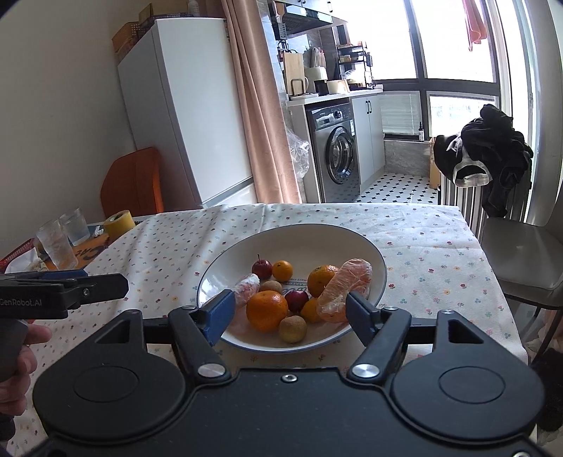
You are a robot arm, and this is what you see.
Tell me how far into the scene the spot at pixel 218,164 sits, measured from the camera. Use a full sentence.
Measured from the camera, the spot at pixel 218,164 is 1144 mm away.
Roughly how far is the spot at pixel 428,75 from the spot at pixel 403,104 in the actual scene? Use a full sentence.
Taking depth into account, the spot at pixel 428,75 and the spot at pixel 403,104 are 449 mm apart.
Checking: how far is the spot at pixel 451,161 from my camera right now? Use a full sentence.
The spot at pixel 451,161 has a depth from the camera of 924 mm.
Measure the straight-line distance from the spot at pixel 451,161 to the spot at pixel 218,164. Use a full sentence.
Between the spot at pixel 451,161 and the spot at pixel 218,164, the distance is 1027 mm.
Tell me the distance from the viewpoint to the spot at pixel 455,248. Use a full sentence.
From the lens, the spot at pixel 455,248 is about 311 mm away.
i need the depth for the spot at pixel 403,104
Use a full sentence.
As far as I can tell, the spot at pixel 403,104 is 2337 mm from the camera.
